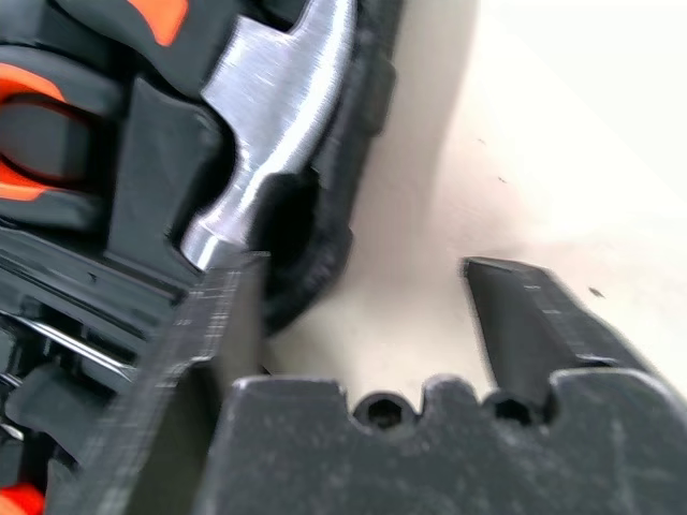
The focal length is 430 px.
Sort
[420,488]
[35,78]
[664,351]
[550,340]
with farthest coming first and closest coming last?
[35,78] > [664,351] > [550,340] > [420,488]

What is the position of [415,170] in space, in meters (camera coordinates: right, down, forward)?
(0.021, -0.023, 0.115)

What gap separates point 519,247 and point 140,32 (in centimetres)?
11.2

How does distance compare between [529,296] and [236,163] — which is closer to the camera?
[529,296]

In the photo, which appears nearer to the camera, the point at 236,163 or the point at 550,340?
the point at 550,340

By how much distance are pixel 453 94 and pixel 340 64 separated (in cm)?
3.2

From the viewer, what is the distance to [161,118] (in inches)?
4.54

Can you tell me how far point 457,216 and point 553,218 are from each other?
0.023m

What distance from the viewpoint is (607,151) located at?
0.101 meters

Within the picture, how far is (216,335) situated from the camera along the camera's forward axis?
6.8 cm

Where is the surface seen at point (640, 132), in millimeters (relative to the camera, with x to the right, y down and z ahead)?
(70, -29, 98)

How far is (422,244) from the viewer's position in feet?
0.378

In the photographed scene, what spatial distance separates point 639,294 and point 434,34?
0.083 m

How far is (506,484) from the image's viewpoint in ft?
0.151

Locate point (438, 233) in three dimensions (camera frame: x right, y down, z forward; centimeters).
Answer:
(2.6, -0.6, 11.4)

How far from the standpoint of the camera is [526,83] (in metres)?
0.105

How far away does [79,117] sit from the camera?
0.124m

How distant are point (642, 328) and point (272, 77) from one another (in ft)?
0.352

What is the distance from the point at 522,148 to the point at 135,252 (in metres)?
0.112

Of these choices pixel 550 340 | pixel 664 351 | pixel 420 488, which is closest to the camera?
pixel 420 488

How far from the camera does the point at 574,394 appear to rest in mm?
56

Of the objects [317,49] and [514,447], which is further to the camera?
[317,49]

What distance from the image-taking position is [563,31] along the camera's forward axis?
10.2cm
